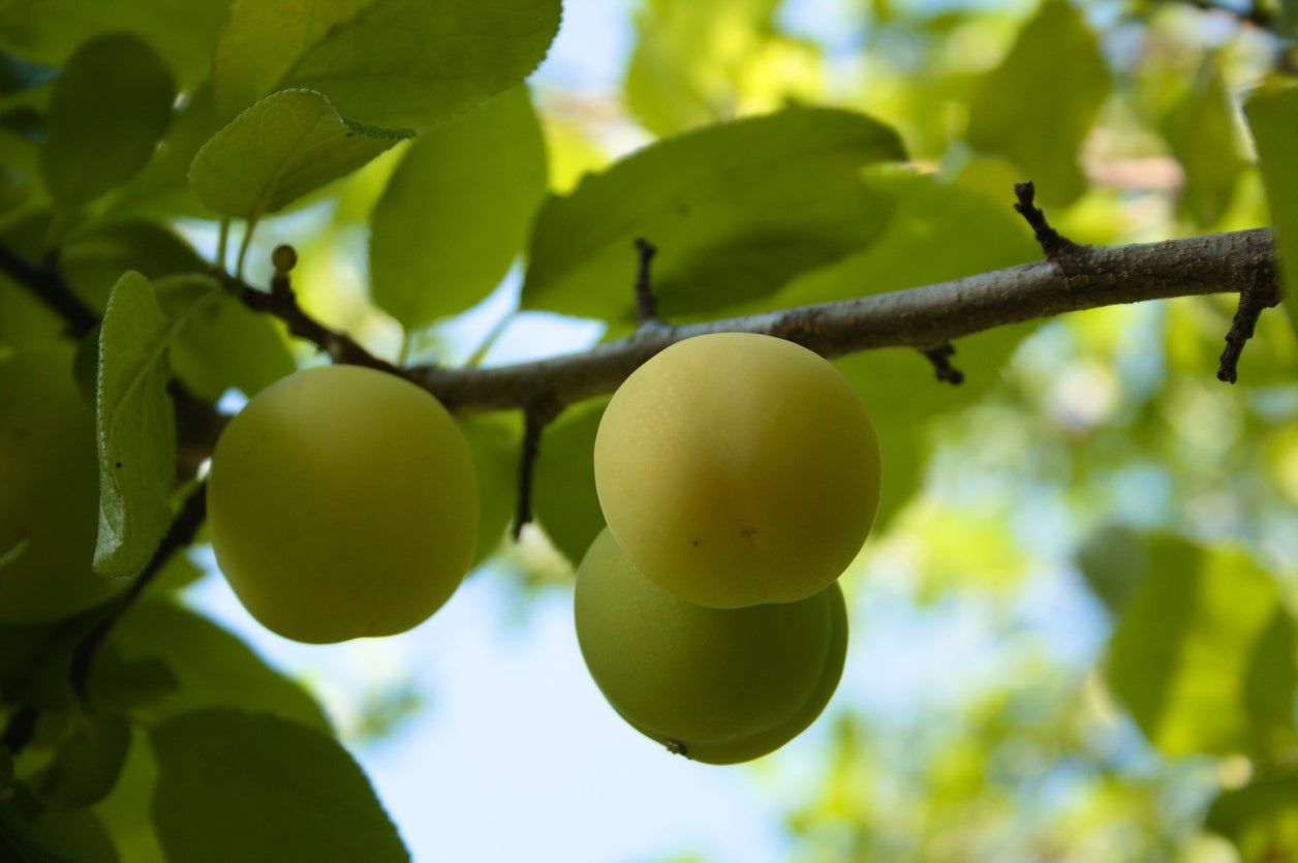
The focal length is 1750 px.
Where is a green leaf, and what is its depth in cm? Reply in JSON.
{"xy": [714, 214], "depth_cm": 26.4}
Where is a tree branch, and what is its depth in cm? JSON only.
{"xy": [892, 313], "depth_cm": 22.1}
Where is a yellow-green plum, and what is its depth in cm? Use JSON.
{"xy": [738, 470], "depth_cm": 19.7}
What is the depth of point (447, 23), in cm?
22.4
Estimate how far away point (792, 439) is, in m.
0.198
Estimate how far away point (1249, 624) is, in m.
0.328
